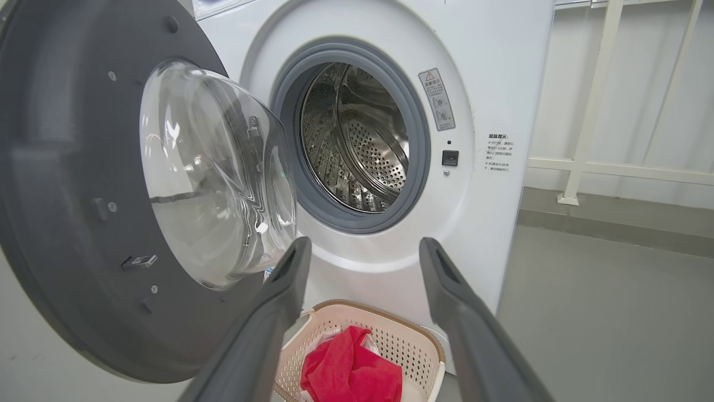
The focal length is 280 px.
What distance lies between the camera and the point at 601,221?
0.987m

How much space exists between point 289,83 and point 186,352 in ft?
1.446

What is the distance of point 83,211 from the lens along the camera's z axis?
0.180 metres

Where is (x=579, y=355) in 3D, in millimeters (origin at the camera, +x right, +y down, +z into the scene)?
(518, 301, 604)

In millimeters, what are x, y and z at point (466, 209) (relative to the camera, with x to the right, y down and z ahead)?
(163, -21, 398)

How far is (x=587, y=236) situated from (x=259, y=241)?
4.010ft

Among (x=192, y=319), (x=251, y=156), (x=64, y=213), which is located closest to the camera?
(x=64, y=213)

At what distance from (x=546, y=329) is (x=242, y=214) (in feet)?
2.512

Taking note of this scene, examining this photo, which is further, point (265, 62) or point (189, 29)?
point (265, 62)

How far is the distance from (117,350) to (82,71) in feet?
0.693

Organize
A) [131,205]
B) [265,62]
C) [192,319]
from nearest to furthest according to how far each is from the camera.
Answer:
[131,205]
[192,319]
[265,62]

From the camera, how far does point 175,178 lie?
25.5 centimetres

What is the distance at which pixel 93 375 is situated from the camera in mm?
659

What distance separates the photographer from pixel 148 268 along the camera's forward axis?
23.0 cm

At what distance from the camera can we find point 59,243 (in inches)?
6.69

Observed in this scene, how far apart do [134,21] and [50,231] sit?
0.619 feet

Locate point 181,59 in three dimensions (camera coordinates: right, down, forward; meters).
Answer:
(-0.181, -0.173, 0.281)

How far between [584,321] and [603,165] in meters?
0.686

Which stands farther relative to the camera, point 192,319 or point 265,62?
point 265,62

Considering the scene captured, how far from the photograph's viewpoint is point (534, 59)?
287 mm

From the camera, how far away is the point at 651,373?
0.543 meters

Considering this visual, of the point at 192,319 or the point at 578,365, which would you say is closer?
the point at 192,319

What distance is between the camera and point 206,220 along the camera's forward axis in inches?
11.38
